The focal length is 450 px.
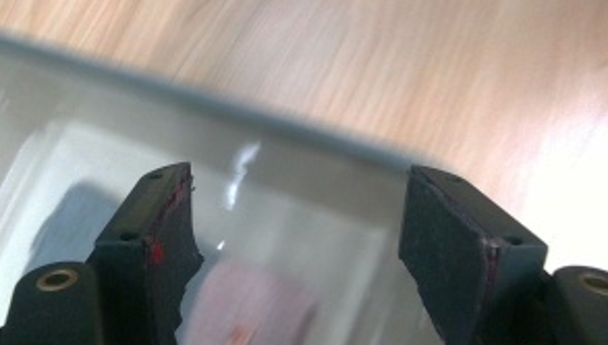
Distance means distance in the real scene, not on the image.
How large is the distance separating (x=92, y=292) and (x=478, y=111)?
219mm

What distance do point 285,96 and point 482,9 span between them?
0.383 feet

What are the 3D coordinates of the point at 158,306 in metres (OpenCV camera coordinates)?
(-0.025, 0.023, 0.076)

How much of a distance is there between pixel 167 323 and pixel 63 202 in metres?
0.18

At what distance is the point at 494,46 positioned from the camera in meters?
0.25

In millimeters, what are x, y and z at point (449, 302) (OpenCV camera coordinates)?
(26, 24, 84)

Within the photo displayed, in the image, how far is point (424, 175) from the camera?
97 millimetres

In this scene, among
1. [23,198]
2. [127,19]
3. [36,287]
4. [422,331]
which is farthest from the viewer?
[127,19]

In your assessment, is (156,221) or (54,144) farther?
(54,144)

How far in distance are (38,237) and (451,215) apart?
0.22m

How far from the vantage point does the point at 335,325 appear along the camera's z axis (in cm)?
21.3

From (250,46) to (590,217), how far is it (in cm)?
19.5

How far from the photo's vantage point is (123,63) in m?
0.28

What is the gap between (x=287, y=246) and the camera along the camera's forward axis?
8.94 inches

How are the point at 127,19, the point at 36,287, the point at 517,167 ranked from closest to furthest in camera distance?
the point at 36,287 < the point at 517,167 < the point at 127,19

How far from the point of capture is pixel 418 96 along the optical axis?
0.811 ft

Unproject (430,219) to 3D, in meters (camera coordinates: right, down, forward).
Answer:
(0.024, 0.009, 0.091)

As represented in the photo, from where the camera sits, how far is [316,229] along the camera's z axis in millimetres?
227

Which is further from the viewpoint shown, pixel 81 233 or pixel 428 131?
pixel 428 131

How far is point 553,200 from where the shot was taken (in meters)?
0.22

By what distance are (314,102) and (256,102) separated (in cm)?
3.3

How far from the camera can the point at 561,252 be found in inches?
8.51
